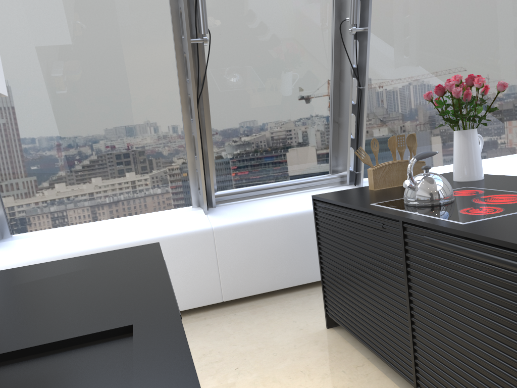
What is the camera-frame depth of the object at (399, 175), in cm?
268.0
